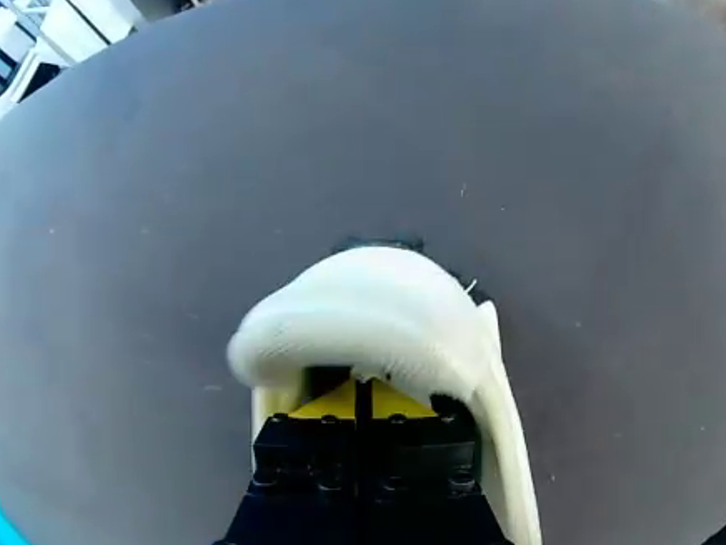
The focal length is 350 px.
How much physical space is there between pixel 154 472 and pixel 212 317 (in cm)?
12.1

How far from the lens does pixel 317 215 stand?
0.190 meters

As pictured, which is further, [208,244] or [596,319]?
[208,244]

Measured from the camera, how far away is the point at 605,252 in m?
0.160

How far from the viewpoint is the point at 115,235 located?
0.214 m

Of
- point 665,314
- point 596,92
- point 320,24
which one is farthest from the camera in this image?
point 320,24

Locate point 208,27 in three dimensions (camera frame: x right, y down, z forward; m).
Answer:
(-0.144, -0.223, 0.244)

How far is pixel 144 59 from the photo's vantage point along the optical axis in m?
0.254

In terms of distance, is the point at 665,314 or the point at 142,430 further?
the point at 142,430

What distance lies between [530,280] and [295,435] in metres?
0.138

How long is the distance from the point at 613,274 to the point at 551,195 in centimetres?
5.6

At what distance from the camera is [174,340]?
19.0cm

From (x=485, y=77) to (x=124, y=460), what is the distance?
1.175 feet

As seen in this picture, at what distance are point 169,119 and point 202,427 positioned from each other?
22.3 centimetres

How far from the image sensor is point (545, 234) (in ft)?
0.549

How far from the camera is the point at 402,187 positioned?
0.607 ft

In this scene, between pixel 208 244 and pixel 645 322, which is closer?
pixel 645 322

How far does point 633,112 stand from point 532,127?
0.289 feet

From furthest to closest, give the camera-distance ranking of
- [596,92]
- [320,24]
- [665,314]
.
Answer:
[320,24]
[596,92]
[665,314]

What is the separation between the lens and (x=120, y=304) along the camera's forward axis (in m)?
0.202

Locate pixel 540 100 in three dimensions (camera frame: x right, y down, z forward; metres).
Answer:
(0.112, -0.105, 0.181)

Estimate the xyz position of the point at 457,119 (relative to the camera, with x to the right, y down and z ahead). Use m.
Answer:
(0.055, -0.089, 0.188)

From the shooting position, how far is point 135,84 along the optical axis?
0.811 ft
